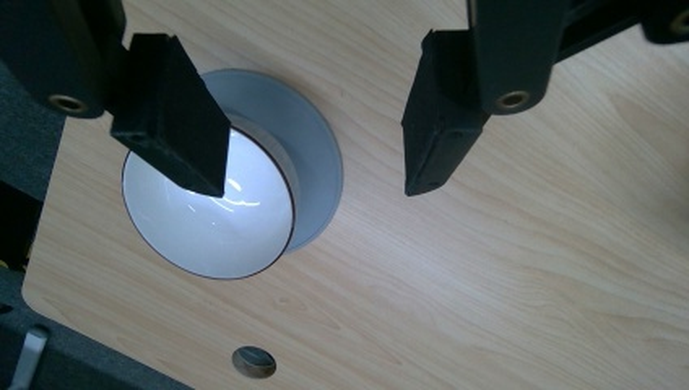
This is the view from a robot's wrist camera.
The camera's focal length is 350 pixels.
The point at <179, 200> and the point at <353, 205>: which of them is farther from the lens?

The point at <353, 205>.

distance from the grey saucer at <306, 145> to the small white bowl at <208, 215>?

Approximately 3.4 inches.

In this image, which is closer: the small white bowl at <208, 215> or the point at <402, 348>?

The small white bowl at <208, 215>.

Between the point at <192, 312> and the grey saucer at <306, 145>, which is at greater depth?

The point at <192, 312>.

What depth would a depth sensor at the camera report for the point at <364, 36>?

Approximately 9.6 inches.

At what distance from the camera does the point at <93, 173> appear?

Approximately 12.1 inches.

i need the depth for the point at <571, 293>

Approximately 12.2 inches.

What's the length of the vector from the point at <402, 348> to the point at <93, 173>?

Approximately 13.0 inches.

